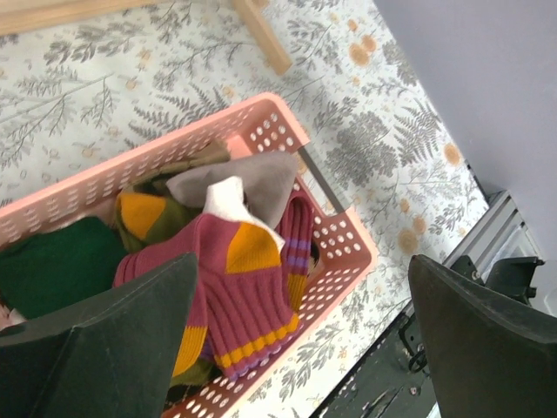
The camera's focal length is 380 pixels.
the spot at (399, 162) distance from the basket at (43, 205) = 0.47 meters
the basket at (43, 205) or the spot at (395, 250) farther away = the spot at (395, 250)
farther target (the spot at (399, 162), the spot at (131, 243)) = the spot at (399, 162)
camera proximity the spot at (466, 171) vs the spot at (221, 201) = the spot at (221, 201)
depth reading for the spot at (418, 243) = 0.55 meters
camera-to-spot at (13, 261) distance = 0.29 meters
